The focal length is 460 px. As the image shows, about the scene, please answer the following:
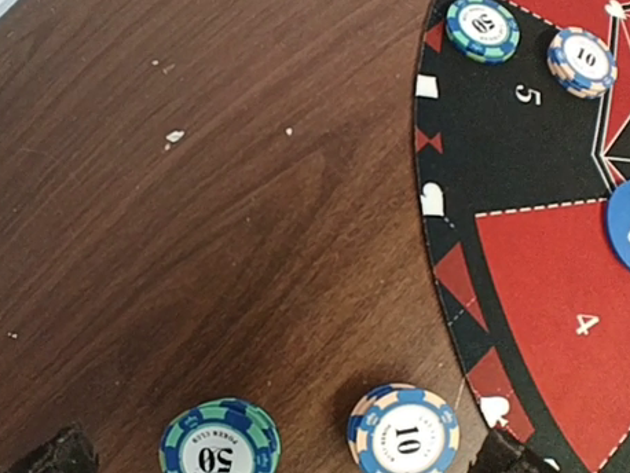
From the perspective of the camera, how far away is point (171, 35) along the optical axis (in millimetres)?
227

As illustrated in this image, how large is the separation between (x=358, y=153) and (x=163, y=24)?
0.132 m

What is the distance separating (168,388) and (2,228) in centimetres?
12.3

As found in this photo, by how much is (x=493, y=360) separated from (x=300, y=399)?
8.3 centimetres

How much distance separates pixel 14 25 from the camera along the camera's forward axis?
23.5 centimetres

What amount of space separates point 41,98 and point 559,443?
1.033 ft

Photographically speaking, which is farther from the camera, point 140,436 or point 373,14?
point 373,14

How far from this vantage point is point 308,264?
0.197 metres

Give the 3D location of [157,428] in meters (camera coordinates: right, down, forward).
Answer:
(-0.067, 0.083, 0.180)

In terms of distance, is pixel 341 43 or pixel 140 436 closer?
pixel 140 436

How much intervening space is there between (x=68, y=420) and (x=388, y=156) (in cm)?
19.2

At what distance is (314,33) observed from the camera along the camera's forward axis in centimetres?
22.4

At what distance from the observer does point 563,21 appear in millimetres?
224

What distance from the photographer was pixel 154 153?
21.0cm

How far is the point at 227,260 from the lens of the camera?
19.7cm

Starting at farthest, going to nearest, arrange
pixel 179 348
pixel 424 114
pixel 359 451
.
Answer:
pixel 424 114 → pixel 179 348 → pixel 359 451

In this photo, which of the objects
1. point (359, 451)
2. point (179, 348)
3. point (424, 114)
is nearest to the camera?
point (359, 451)

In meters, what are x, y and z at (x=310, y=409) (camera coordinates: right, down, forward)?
(-0.001, 0.071, 0.182)

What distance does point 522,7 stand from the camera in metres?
0.226

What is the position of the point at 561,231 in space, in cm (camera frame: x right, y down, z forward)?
(11.5, -0.2, 19.5)

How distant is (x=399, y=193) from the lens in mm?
203

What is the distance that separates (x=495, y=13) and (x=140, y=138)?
197 mm
